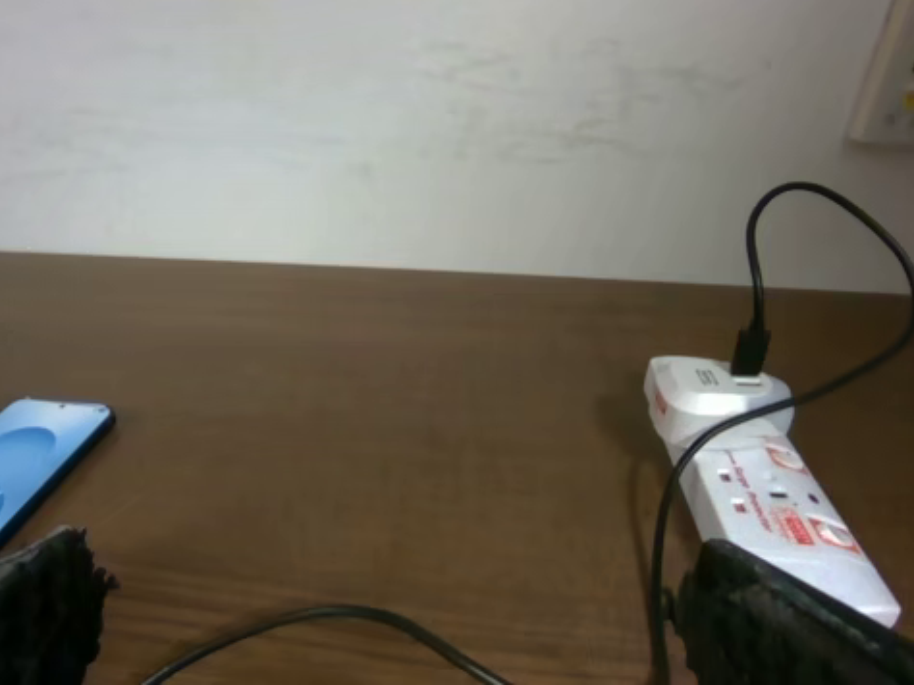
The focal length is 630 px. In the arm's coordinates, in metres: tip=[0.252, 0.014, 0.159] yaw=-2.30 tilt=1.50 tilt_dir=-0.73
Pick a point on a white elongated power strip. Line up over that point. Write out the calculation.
White elongated power strip: at (758, 500)
Spot straight below the gripper: below the image
Offset right in the image: about 0.179 m
Offset up in the image: about 0.167 m
Image right, in the arm's axes = (cos(yaw), sin(yaw)) = (cos(-2.30), sin(-2.30)) = (-0.666, -0.746)
Image up, in the arm's axes = (-sin(yaw), cos(yaw)) = (0.746, -0.666)
Move = offset right * image right + offset up * image up = 0.179 * (-0.666, -0.746) + 0.167 * (0.746, -0.666) = (0.005, -0.245) m
Goal = tip + move = (0.252, 0.014) + (0.005, -0.245) = (0.257, -0.231) m
Distance to move = sqrt(0.005^2 + (-0.245)^2) = 0.245 m
Lined up to begin with (within 0.02 m)? 0.245 >= 0.02, so no
